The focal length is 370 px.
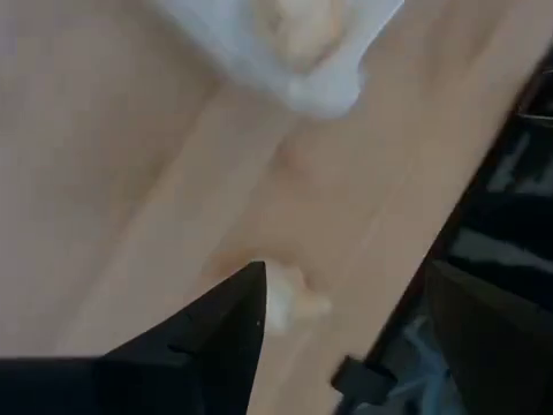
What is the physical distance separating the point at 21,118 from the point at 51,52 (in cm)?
3.2

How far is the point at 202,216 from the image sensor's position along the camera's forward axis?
0.711ft

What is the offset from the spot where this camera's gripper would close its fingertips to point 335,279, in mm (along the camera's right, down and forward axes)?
(21, 31, 152)

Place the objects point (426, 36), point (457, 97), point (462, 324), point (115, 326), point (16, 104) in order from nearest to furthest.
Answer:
point (462, 324) → point (16, 104) → point (115, 326) → point (426, 36) → point (457, 97)

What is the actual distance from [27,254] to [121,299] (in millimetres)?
49

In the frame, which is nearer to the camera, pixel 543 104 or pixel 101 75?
pixel 101 75

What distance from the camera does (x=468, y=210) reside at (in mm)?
289

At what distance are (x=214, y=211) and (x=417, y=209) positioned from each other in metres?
0.152

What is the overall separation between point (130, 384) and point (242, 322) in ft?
0.130

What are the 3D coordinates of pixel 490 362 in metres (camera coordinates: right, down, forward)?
(0.042, 0.030, 0.068)

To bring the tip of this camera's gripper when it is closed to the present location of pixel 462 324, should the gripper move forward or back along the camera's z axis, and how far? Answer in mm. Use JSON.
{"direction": "back", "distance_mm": 29}

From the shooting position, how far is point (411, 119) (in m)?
0.253

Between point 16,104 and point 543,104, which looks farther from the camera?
point 543,104

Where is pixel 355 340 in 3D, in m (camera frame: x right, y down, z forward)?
(0.061, 0.102, 0.279)

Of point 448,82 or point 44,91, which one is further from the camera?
point 448,82

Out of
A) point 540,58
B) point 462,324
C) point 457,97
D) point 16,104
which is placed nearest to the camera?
point 462,324

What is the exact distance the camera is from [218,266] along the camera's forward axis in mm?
227

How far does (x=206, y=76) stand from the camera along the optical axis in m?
0.202

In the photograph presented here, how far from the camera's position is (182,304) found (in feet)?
0.737

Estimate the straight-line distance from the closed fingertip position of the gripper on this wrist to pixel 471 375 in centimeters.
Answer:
4.1

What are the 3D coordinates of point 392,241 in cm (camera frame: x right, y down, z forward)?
(8.7, 2.5, 27.1)

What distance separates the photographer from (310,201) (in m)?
0.239

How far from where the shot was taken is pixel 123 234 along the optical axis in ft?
0.671

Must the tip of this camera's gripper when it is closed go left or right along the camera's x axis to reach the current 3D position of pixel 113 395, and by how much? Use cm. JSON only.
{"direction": "left", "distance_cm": 3.8}

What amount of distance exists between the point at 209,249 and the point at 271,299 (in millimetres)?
55

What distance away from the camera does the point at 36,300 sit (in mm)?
197

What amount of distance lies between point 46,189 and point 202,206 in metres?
0.073
